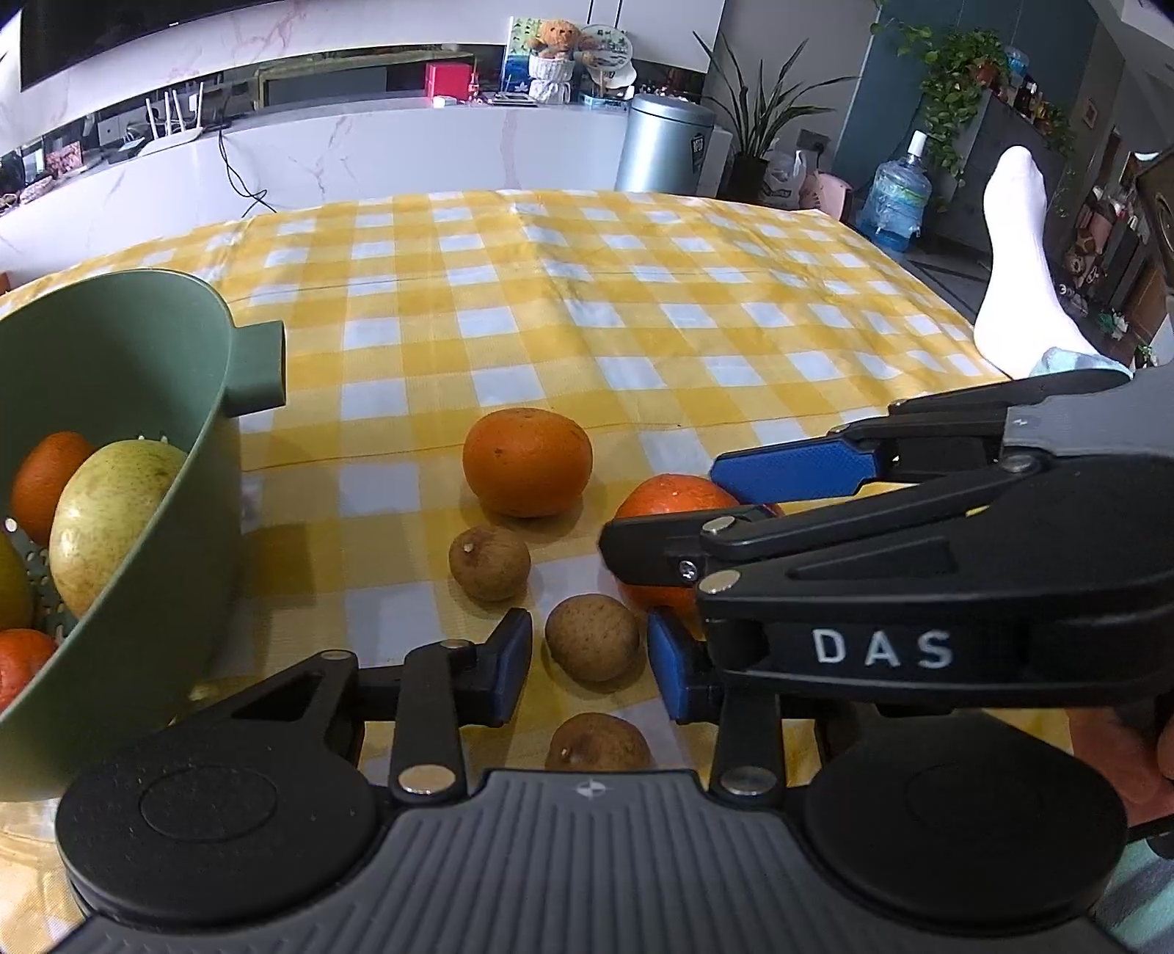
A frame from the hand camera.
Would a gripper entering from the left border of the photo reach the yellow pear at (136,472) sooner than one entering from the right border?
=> yes
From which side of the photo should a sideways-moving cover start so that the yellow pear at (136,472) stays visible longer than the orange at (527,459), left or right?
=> right
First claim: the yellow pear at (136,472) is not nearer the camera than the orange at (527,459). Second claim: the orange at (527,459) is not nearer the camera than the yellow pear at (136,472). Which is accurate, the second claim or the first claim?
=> the second claim
